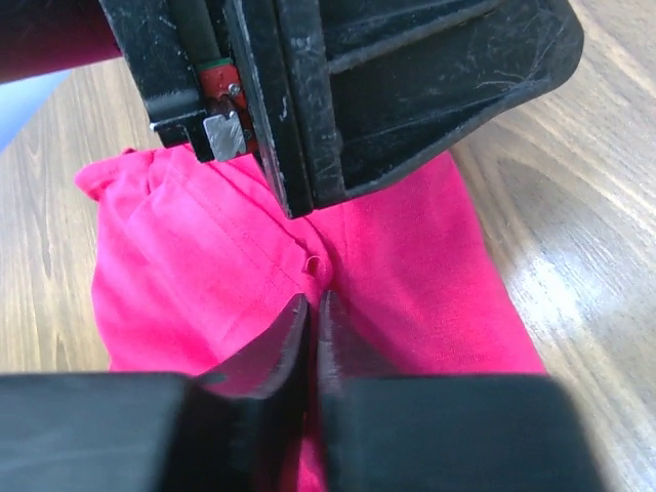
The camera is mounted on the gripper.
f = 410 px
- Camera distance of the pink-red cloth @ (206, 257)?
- about 18.8 centimeters
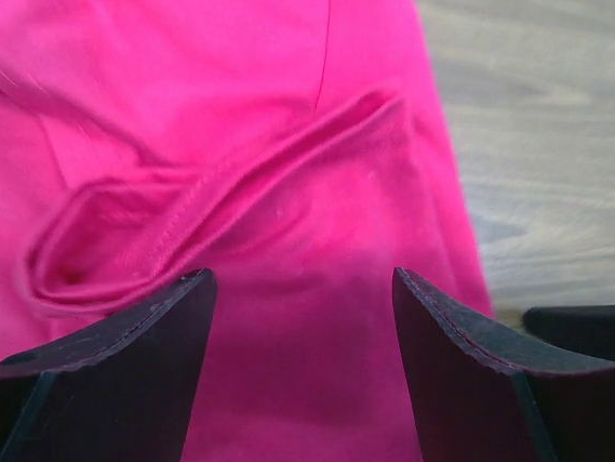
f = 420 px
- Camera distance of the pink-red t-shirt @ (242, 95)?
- about 17.2 centimeters
